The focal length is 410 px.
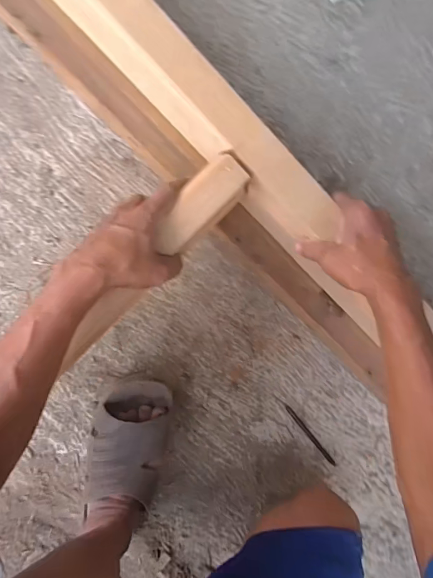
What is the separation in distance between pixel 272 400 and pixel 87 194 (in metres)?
0.417

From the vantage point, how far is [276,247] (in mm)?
574

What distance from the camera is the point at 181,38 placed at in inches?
17.09

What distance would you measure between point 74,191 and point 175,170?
5.80 inches

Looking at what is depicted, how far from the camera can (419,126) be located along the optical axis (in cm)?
67.4

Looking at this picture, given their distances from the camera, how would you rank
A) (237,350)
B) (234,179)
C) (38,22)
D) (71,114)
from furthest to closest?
(237,350) → (71,114) → (38,22) → (234,179)

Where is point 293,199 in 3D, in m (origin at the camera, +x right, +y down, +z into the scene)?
(0.087, -0.102, 0.471)

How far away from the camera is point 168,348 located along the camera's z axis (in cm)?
63.4

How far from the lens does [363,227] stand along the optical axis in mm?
430

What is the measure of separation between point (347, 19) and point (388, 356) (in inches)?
20.64

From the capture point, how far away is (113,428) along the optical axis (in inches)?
23.34

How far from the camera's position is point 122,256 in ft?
1.305

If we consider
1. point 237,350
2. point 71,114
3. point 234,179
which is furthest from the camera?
point 237,350

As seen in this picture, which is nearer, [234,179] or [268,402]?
[234,179]

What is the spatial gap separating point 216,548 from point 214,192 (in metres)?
0.586

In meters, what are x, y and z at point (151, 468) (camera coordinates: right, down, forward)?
(-0.093, 0.258, 0.591)

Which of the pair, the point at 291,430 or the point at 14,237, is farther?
the point at 291,430

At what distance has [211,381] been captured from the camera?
25.34 inches

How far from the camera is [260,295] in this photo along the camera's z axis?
0.643 metres

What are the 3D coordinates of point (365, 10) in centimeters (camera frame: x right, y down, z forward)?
(22.6, -42.1, 63.3)

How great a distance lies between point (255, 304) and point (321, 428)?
237 mm

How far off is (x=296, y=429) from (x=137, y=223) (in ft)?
1.430

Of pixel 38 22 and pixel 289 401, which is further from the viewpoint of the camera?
pixel 289 401
